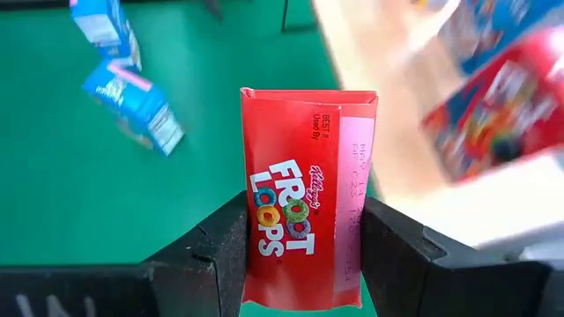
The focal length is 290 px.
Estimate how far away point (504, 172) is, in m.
0.285
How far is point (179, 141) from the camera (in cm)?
41.4
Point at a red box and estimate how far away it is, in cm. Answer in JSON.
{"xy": [498, 121], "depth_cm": 21.3}
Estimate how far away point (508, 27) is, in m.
0.263
